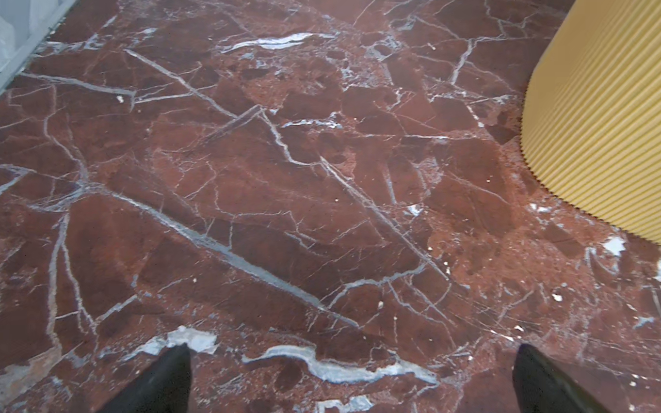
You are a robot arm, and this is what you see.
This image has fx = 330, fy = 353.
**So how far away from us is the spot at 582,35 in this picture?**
21.4 centimetres

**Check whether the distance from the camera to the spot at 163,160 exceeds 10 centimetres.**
yes

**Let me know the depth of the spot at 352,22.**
37.0 centimetres

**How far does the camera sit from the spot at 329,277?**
24.5 centimetres

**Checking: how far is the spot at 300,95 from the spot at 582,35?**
23.4 centimetres

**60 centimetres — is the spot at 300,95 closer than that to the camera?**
yes

